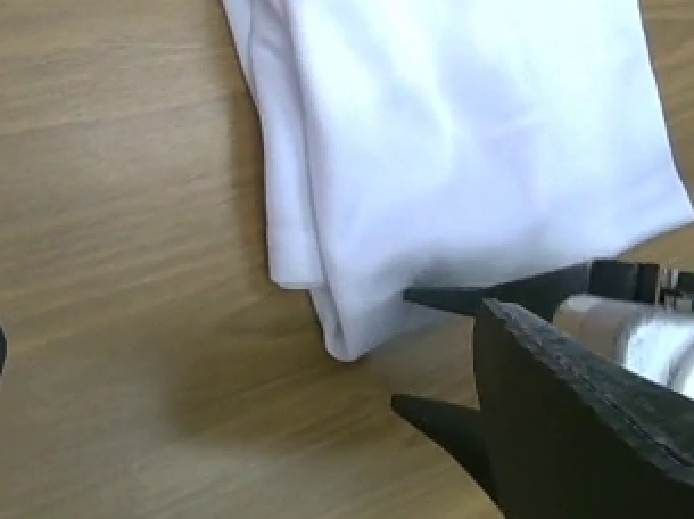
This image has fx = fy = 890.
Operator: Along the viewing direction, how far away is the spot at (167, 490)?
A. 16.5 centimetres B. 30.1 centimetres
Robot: B. 30.1 centimetres
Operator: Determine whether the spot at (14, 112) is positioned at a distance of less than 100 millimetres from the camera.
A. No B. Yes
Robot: A. No
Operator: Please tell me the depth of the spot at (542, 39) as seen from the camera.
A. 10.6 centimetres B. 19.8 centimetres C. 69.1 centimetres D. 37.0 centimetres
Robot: D. 37.0 centimetres
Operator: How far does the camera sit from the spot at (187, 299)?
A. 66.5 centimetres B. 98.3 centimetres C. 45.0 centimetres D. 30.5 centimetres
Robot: D. 30.5 centimetres
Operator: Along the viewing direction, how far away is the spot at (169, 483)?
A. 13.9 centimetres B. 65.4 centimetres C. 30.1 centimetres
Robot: C. 30.1 centimetres
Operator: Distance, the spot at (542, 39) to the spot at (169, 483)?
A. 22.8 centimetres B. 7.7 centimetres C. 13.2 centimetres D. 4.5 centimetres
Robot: A. 22.8 centimetres
